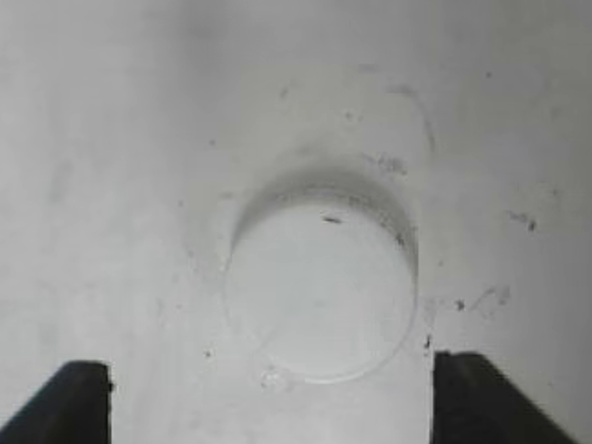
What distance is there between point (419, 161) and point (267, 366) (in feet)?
0.179

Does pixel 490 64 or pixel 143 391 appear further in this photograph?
pixel 143 391

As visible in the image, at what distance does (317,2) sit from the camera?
0.167 m

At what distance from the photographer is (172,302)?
0.188 m

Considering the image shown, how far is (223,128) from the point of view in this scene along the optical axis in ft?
0.577

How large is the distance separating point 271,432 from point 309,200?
0.176 feet

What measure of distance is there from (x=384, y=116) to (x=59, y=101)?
64mm

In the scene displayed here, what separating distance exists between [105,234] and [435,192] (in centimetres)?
6.8

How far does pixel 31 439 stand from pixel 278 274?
0.295 feet

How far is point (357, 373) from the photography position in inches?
7.20

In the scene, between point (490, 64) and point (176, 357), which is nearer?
point (490, 64)

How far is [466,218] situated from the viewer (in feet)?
0.580

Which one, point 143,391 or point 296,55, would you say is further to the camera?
point 143,391

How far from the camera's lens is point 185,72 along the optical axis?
6.83 inches

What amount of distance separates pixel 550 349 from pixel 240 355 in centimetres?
6.4

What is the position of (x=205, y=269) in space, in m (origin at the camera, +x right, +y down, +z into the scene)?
(-0.019, 0.010, 0.185)

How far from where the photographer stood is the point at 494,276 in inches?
7.07

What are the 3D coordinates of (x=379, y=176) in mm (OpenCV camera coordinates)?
(16, -9, 176)

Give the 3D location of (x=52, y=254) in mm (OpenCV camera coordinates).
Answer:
(-51, 7, 188)

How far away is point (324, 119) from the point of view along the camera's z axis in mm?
174

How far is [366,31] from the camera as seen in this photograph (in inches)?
6.61
